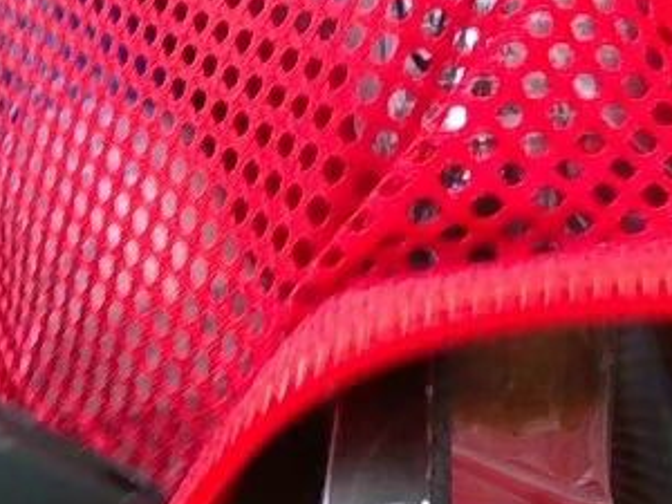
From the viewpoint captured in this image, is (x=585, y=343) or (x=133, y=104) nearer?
(x=585, y=343)

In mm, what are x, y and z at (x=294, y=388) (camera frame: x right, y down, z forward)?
(-3, 10, 68)

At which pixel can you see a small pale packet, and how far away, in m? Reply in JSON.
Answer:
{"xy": [532, 422], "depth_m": 0.086}

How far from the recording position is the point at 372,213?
81mm

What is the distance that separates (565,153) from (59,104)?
3.11 inches

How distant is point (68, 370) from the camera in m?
0.114

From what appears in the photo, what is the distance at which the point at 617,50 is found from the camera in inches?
3.12

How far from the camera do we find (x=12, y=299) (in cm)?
12.8

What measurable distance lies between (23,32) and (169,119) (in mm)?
41

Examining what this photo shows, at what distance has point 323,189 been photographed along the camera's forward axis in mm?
89

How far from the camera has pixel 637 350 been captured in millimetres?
72

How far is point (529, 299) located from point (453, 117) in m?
0.023

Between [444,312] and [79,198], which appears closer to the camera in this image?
[444,312]

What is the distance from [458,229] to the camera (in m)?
0.077

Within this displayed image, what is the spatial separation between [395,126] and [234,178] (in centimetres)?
2.3

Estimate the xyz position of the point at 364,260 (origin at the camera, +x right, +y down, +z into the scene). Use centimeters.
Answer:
(0.3, 0.1, 8.0)

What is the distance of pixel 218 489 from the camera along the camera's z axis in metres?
0.069
